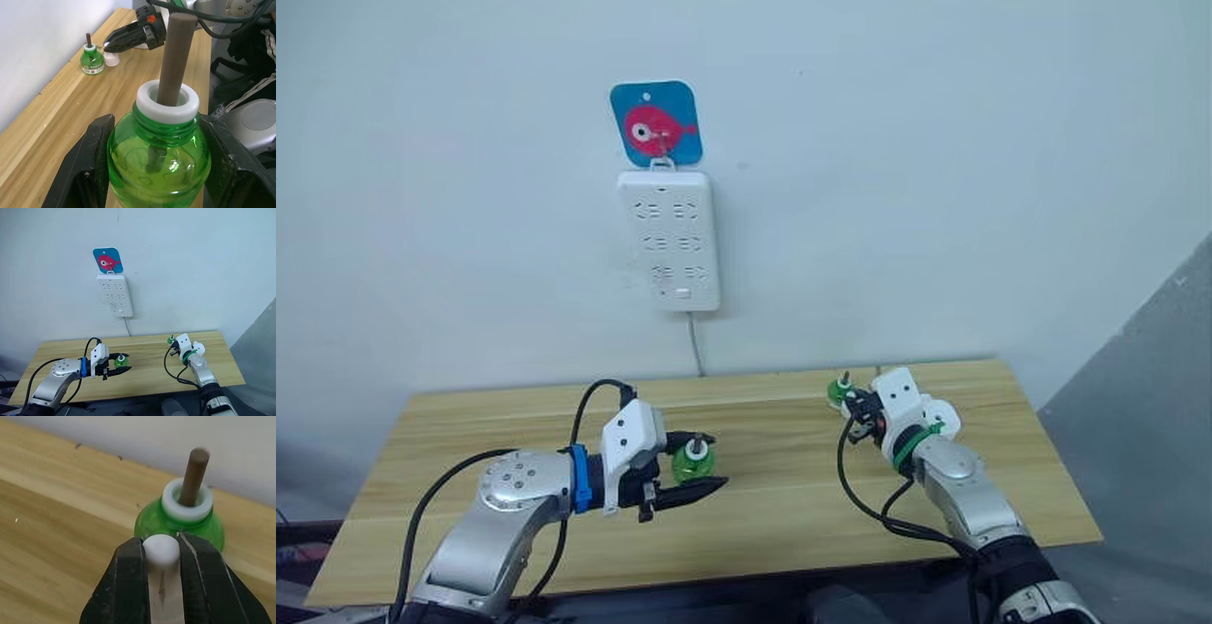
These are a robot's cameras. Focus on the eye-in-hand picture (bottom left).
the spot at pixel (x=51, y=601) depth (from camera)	14 centimeters
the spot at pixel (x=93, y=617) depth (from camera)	6 centimeters
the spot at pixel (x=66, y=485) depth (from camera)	19 centimeters
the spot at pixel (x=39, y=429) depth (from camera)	24 centimeters
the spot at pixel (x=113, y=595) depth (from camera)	6 centimeters
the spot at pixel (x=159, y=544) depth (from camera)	9 centimeters
